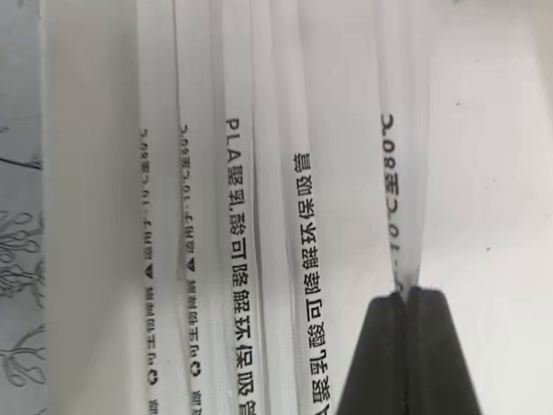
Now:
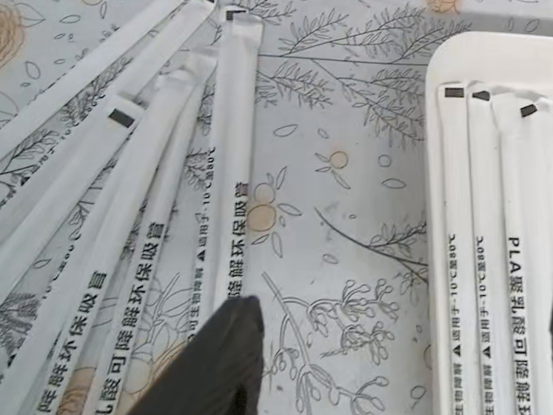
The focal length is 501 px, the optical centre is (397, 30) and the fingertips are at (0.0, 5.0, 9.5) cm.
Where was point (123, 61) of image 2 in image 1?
out of view
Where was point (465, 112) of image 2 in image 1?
out of view
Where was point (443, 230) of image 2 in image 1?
[134, 126]
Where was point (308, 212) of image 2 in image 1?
out of view
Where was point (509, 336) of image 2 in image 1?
[223, 240]
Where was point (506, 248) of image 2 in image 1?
[222, 134]
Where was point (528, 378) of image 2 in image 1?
[249, 285]
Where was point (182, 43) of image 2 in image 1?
out of view
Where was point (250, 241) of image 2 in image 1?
out of view
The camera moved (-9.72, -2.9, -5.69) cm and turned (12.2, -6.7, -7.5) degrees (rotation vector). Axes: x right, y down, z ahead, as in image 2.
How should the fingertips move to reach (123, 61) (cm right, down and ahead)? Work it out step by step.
Match in image 1: out of view, so can't triangulate
Estimated depth ≈ 24.1 cm
Right of the camera = (x - centre x) * depth / focal length = (123 - 397) * 24.1 / 501 = -13.2 cm
Down from the camera = (y - centre y) * depth / focal length = (61 - 30) * 24.1 / 501 = 1.5 cm
Offset = (right, down, depth) - fingertips = (-13.2, 1.5, 24.1) - (0.0, 5.0, 9.5) = (-13.2, -3.5, 14.6) cm
Between the fingers? no
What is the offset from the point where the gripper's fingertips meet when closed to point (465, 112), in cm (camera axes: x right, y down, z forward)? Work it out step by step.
Match in image 1: out of view, so can't triangulate
Estimated depth ≈ 25.4 cm
Right of the camera ≈ 3.4 cm
Down from the camera ≈ 3.9 cm
Offset = (right, down, depth) - fingertips = (3.4, 3.9, 25.4) - (0.0, 5.0, 9.5) = (3.4, -1.1, 15.9) cm
Between the fingers? no
